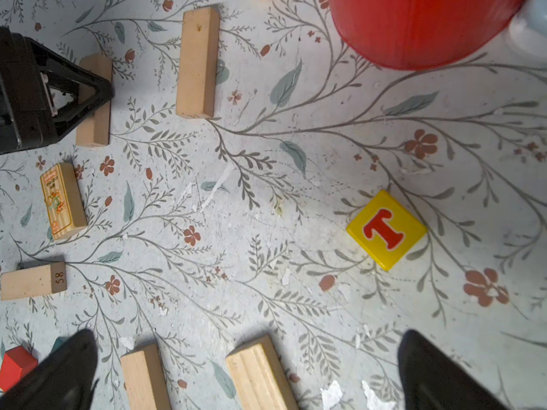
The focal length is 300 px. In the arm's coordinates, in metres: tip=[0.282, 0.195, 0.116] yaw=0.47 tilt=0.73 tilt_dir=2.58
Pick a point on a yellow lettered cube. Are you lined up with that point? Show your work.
Yellow lettered cube: at (386, 229)
Where the gripper would land if it went straight down: (315, 282)
Error right in the image ≈ 0.043 m
Error up in the image ≈ 0.032 m
Image right, in the arm's axes = (cos(yaw), sin(yaw)) = (cos(0.47), sin(0.47)) = (0.892, 0.453)
Image up, in the arm's axes = (-sin(yaw), cos(yaw)) = (-0.453, 0.892)
Move = error right × image right + error up × image up = 0.043 × (0.892, 0.453) + 0.032 × (-0.453, 0.892) = (0.024, 0.048) m
Goal = tip + move = (0.282, 0.195) + (0.024, 0.048) = (0.306, 0.243) m
Distance to move = √(0.024² + 0.048²) = 0.054 m
Lined up (within 0.02 m)? 0.054 ≥ 0.02, so no
